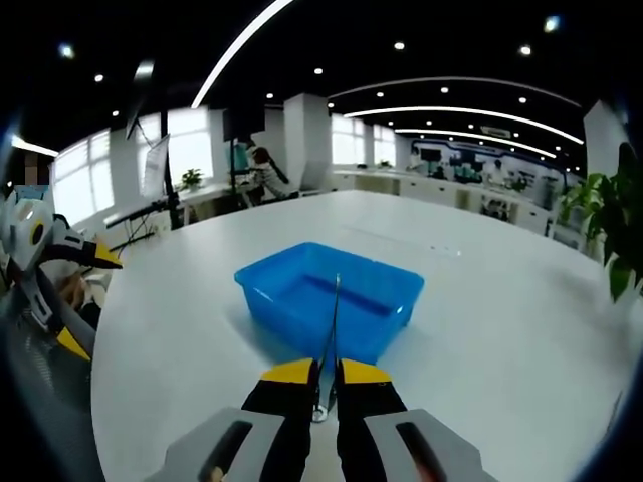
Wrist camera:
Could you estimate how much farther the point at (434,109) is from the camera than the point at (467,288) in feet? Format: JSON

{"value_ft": 10.3}

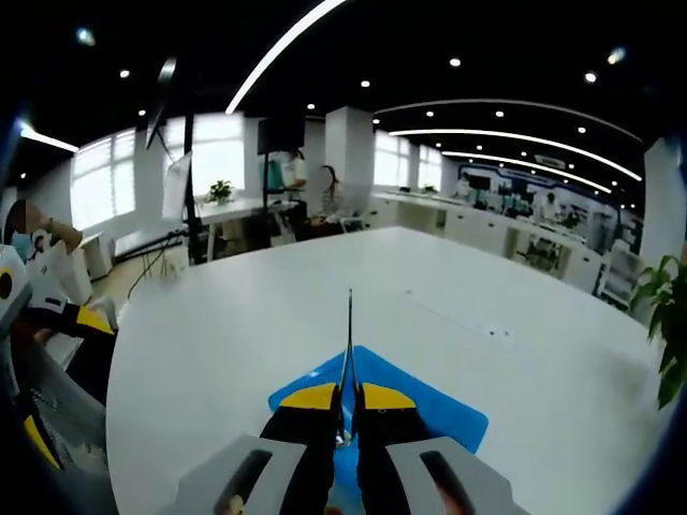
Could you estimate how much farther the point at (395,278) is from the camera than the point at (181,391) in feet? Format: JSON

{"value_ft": 1.1}

